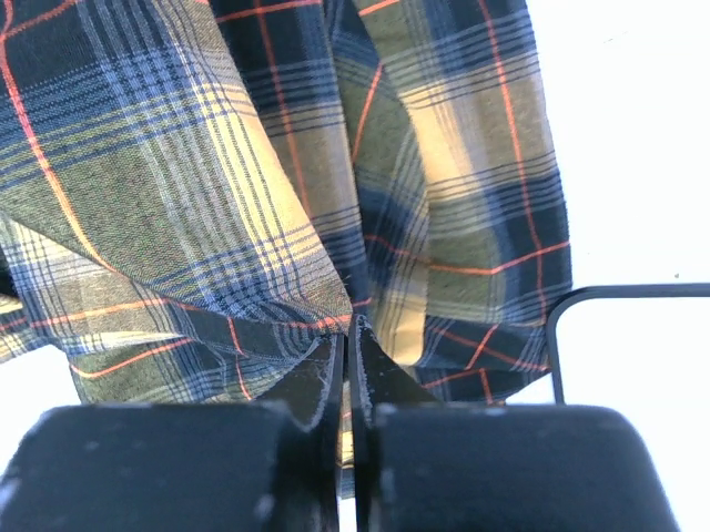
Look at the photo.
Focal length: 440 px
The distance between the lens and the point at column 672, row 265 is 26.2 cm.
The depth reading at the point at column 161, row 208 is 14.7 cm.
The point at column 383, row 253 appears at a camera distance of 22.6 cm.
